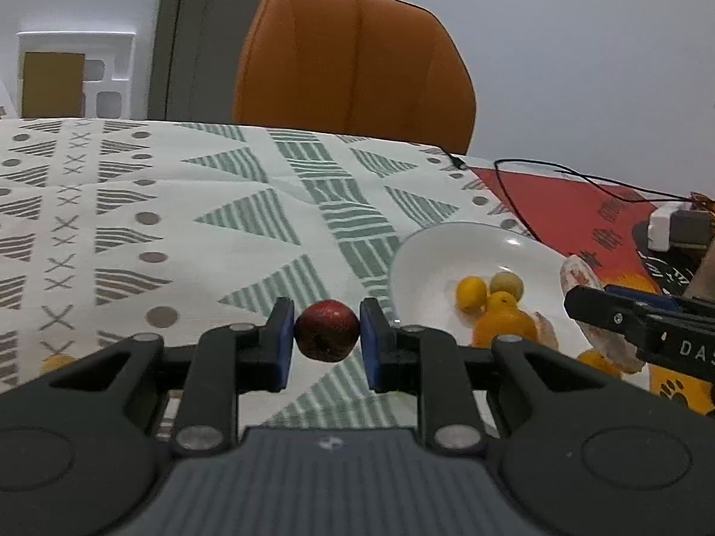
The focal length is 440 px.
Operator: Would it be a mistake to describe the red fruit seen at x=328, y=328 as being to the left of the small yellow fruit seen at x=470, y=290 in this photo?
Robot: No.
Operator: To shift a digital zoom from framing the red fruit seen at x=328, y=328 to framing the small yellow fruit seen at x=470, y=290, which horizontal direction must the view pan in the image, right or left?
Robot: Right.
